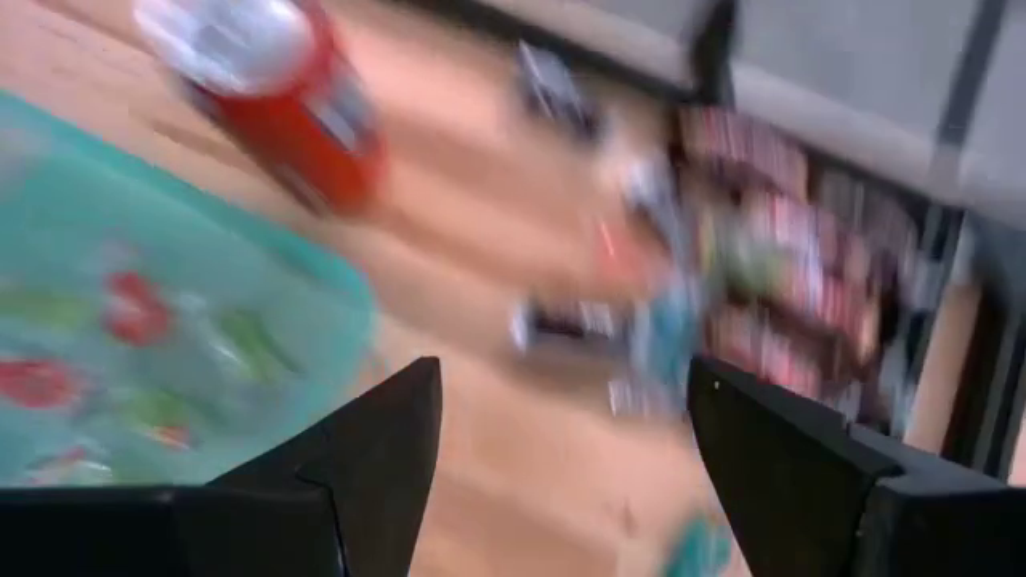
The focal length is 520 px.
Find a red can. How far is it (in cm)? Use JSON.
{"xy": [274, 96], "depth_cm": 19.3}
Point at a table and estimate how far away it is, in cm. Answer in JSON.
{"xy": [483, 210], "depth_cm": 30.8}
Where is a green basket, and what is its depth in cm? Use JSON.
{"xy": [194, 343], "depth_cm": 28.6}
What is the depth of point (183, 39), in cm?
19.0
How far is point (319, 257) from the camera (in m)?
0.299
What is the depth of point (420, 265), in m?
0.300
